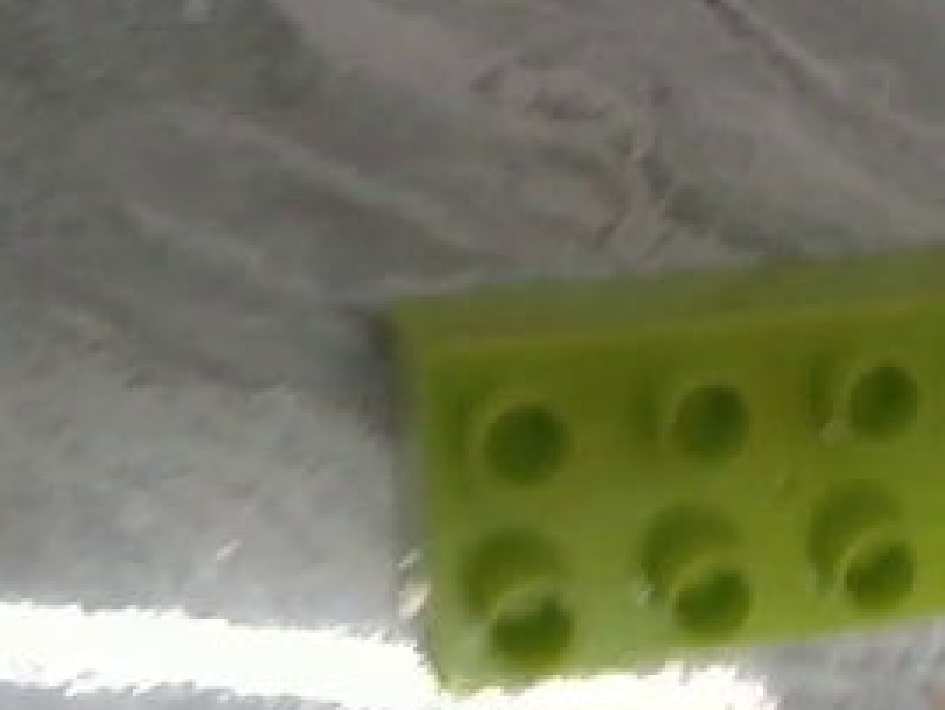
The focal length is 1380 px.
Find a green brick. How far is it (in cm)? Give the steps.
Location: (691, 463)
Endpoints: (733, 271), (778, 639)
Size in pixels = √((778 - 733)² + (639 - 271)²) = 371 px
Real size ≈ 3.4 cm
Distance = focal length × real size / size in pixels = 1380 × 3.4 / 371 = 12.6 cm
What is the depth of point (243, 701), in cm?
13.4
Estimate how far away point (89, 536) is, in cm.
12.7
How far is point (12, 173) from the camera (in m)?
0.120
